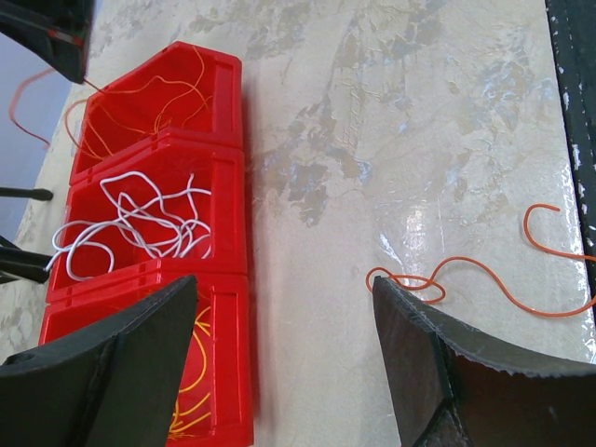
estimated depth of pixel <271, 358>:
28.5cm
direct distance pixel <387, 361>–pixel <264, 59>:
37.9cm
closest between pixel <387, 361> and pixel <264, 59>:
pixel <387, 361>
